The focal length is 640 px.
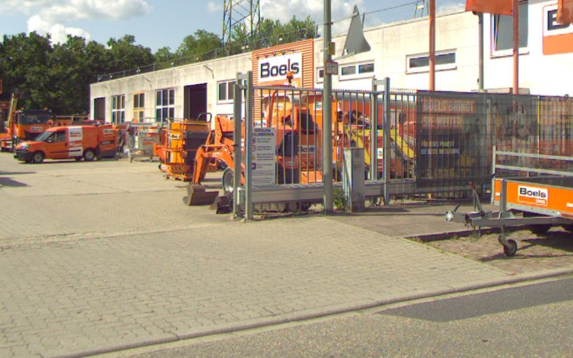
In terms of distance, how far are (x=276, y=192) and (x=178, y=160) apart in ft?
26.2

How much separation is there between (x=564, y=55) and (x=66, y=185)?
15.9 metres

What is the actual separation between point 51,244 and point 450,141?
7.46 meters

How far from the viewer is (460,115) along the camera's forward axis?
493 inches

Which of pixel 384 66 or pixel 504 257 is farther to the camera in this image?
pixel 384 66

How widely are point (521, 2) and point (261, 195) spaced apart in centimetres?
1308

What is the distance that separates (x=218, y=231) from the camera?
1009 centimetres

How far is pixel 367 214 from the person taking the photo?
36.4 ft

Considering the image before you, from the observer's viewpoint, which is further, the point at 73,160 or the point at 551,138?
the point at 73,160

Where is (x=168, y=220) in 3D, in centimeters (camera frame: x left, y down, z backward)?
(218, 72, -1182)

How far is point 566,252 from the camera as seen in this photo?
29.5 ft

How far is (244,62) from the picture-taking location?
34.2 m

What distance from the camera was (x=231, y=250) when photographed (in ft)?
28.5

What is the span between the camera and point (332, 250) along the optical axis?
855 cm

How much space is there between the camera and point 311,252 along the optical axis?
332 inches

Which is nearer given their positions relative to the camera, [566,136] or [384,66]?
[566,136]

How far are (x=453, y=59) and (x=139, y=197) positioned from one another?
1200cm

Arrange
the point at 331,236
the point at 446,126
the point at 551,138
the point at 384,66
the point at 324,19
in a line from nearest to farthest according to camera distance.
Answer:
the point at 331,236 → the point at 324,19 → the point at 446,126 → the point at 551,138 → the point at 384,66

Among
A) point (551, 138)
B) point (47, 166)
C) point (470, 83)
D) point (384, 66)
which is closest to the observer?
point (551, 138)

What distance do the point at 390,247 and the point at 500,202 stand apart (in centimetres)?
153

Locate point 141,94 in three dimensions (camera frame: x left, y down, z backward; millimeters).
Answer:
(10932, -6105, -47417)

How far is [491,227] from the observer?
8.15 metres

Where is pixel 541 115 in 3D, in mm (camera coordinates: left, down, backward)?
(-5383, -1314, -13773)
